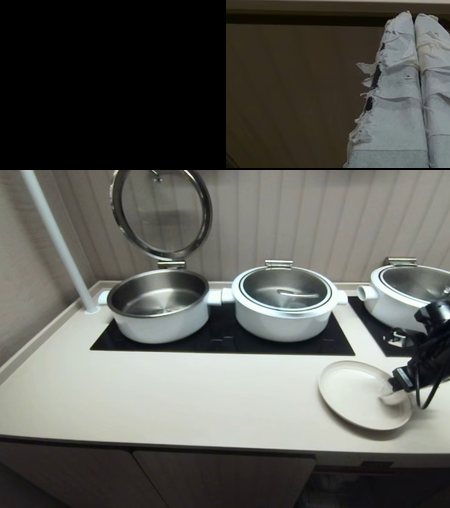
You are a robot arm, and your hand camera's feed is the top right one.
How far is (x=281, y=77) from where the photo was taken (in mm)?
518

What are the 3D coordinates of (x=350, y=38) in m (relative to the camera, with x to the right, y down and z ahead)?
(0.016, -0.056, 0.429)

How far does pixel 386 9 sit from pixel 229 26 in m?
0.195

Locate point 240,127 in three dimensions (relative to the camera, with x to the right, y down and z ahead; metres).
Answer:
(-0.171, 0.076, 0.665)

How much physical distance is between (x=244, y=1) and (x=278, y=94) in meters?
0.185

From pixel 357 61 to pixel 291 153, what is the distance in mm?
332

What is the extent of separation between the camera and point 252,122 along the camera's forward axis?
0.643 m

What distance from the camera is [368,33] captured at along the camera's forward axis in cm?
41.9

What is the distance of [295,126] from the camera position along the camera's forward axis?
0.633 m

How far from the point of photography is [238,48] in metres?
0.479

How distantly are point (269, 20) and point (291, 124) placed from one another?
0.247 metres

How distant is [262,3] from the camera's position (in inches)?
16.09

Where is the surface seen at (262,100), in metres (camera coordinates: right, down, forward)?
(-0.116, 0.025, 0.579)

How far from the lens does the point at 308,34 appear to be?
1.425 ft

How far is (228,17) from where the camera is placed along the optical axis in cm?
44.2

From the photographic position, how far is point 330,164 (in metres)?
0.749

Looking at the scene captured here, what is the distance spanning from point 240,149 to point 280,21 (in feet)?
1.291
